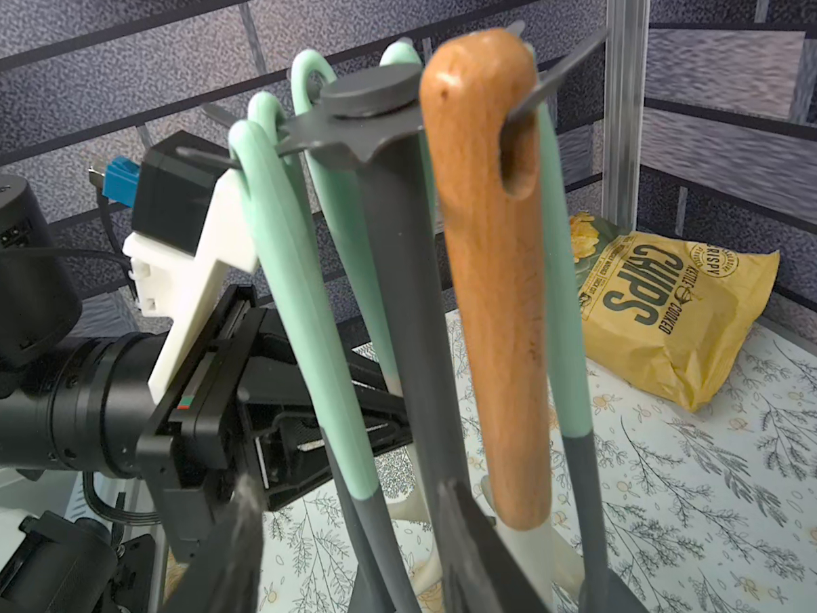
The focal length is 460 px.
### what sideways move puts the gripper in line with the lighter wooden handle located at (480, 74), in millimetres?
Right: 22 millimetres

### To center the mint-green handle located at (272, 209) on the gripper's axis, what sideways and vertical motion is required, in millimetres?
Left: 18 millimetres, up: 47 millimetres

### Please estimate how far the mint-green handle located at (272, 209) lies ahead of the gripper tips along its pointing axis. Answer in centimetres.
3.6 centimetres

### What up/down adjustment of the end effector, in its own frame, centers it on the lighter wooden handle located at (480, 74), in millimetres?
Up: 78 millimetres

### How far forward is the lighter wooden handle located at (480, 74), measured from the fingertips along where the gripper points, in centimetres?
1.9 centimetres

